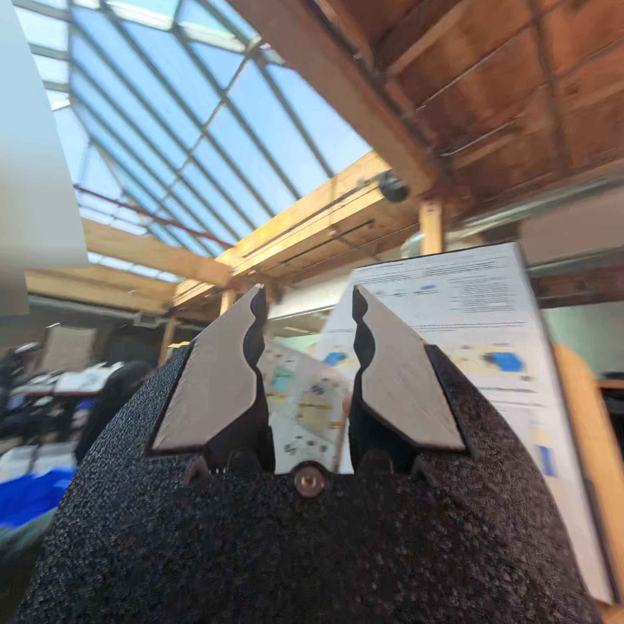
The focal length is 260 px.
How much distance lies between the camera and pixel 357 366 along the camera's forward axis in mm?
366

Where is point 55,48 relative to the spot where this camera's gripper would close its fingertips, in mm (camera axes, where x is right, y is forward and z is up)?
(-3720, 3648, 3804)

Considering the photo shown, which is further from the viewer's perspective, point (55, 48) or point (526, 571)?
point (55, 48)

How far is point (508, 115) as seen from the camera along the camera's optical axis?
2399mm

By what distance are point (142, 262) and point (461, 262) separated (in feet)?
17.95

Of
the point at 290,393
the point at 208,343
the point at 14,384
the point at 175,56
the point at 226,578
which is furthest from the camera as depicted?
the point at 175,56

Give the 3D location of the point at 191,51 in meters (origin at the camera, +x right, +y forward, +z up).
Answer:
(-1.639, 3.563, 3.540)

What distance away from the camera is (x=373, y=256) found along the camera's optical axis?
180.39 inches

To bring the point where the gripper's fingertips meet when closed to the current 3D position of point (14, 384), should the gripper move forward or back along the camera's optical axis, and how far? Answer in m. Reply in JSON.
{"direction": "forward", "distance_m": 2.068}

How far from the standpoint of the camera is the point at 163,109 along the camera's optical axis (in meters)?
4.33

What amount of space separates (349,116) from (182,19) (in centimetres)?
316.5

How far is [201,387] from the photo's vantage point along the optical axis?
0.08 meters

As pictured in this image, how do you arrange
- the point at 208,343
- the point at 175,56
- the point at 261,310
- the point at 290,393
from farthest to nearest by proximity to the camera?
the point at 175,56 > the point at 290,393 > the point at 261,310 > the point at 208,343

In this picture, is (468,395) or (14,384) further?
(14,384)

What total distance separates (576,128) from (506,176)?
2.245 ft

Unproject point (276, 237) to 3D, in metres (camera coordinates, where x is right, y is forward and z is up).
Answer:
(-0.673, 4.993, 1.416)

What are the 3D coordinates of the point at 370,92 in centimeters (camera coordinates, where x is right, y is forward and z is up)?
(43.2, 194.1, 162.5)

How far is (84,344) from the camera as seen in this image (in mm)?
1948

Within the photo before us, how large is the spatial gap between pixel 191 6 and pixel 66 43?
214.5 centimetres

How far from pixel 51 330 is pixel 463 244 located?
13.469 feet

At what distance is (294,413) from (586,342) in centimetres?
370.1

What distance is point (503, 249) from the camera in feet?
1.37

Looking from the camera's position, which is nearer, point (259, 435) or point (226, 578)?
point (226, 578)

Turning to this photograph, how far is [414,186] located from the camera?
267.1 cm

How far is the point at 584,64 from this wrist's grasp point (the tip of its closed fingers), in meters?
3.28

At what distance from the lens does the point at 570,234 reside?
2.82m

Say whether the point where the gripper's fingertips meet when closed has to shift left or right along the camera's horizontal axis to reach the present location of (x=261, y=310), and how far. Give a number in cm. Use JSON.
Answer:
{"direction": "left", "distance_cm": 2.4}
